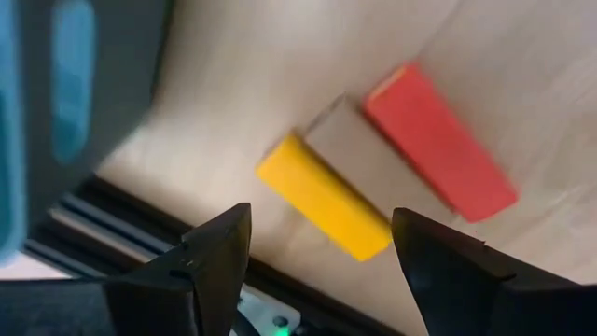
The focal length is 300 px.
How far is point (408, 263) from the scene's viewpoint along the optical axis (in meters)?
0.094

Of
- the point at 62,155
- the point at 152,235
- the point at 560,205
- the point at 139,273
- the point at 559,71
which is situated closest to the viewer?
the point at 139,273

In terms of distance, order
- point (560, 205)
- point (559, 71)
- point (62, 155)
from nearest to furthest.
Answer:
1. point (62, 155)
2. point (559, 71)
3. point (560, 205)

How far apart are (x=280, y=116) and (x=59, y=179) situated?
0.291 ft

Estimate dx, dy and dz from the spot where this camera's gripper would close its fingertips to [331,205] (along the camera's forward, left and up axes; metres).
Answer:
(0.038, -0.005, 0.002)

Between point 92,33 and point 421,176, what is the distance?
0.131 m

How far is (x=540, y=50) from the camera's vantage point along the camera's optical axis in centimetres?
11.6

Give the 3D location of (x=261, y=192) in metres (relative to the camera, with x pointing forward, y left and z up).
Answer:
(0.168, 0.022, -0.012)

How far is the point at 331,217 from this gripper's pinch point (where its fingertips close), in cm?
4.2

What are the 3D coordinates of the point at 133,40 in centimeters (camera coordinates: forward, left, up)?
(10.6, 5.9, 4.6)

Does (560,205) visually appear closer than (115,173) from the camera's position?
Yes

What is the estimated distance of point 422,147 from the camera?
126 millimetres

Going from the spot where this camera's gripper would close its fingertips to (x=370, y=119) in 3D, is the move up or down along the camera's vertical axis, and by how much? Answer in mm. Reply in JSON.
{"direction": "up", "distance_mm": 41}

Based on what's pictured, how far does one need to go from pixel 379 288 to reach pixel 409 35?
0.473 ft

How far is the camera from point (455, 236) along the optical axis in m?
0.082

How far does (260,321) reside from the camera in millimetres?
182

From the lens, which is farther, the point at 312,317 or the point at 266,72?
the point at 312,317

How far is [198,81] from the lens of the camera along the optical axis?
0.144m

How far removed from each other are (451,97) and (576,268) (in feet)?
0.391

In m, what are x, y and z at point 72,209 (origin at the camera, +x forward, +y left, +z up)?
(0.174, 0.133, -0.022)

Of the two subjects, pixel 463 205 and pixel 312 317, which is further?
pixel 312 317

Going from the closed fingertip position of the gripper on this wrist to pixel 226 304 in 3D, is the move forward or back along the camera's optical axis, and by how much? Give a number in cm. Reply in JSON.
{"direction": "back", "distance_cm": 2.9}

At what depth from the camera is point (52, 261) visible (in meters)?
0.199

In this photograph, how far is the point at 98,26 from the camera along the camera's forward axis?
84mm

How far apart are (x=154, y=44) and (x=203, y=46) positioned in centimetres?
2.1

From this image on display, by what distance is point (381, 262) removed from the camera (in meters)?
0.177

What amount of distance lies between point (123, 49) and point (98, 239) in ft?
0.509
